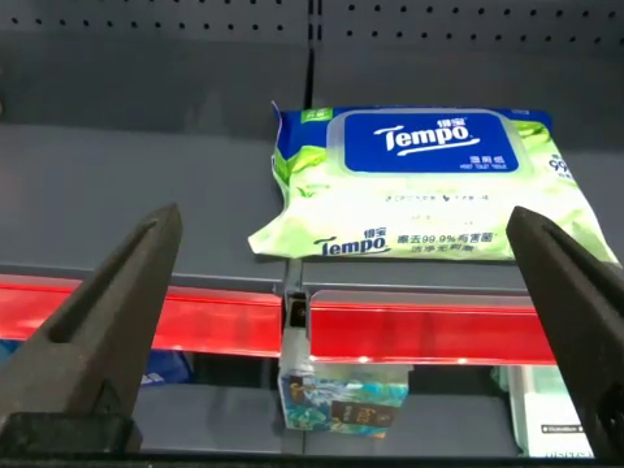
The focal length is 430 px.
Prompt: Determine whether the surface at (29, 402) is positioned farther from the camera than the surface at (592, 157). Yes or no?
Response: no

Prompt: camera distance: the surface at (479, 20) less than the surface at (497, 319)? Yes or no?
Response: no

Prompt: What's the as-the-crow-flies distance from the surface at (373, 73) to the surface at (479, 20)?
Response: 4.6 in

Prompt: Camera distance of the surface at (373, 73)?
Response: 15.4 in

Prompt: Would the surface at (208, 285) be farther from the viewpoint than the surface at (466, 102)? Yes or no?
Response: no

